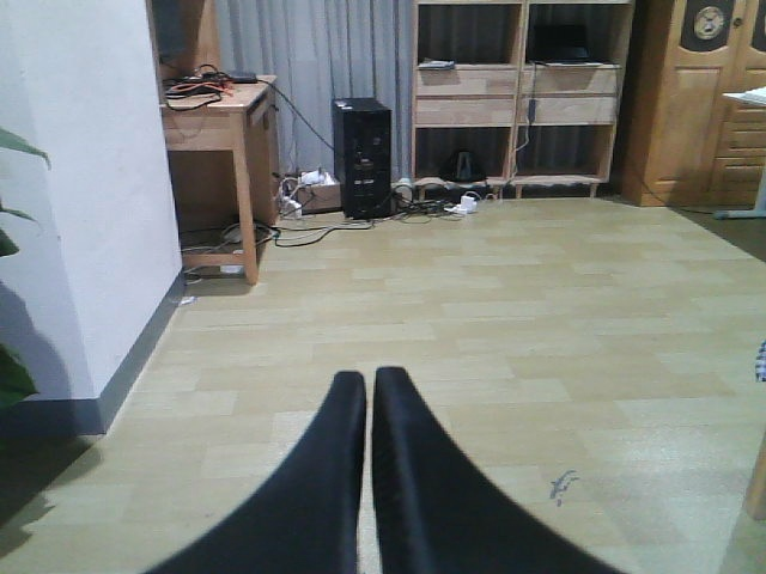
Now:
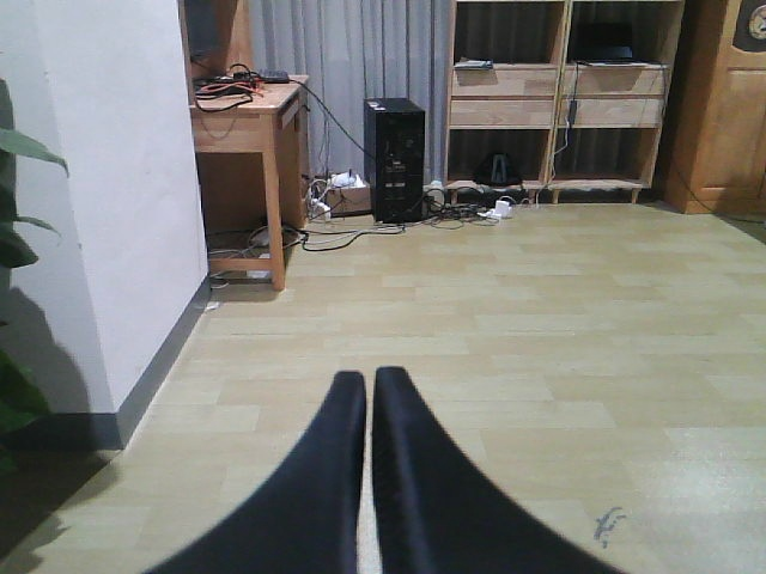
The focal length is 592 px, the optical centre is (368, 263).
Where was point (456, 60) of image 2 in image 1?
[420, 60]
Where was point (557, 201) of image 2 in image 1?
[519, 196]
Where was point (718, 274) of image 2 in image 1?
[669, 261]
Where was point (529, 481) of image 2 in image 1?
[490, 451]
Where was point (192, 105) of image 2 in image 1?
[162, 104]
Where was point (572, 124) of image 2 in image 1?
[532, 122]
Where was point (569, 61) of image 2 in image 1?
[527, 61]
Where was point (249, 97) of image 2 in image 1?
[218, 96]
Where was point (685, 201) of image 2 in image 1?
[640, 194]
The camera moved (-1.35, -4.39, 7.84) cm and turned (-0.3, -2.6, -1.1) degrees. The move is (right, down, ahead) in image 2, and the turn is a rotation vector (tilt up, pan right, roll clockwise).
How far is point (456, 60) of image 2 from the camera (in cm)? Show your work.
Same point in image 1: (420, 60)
Lens distortion: small
Corrected for the turn = (420, 60) rotated by (0.3, 2.6, 1.1) degrees = (451, 57)
Parallax in x = 451 - 456 = -5 px, too small to triangulate
Depth by eye ≈ 341.8 cm
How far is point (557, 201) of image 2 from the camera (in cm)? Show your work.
Same point in image 1: (519, 196)
Lens distortion: small
Corrected for the turn = (519, 196) rotated by (0.3, 2.6, 1.1) degrees = (549, 195)
Parallax in x = 549 - 557 = -8 px, too small to triangulate
Depth by eye ≈ 349.5 cm
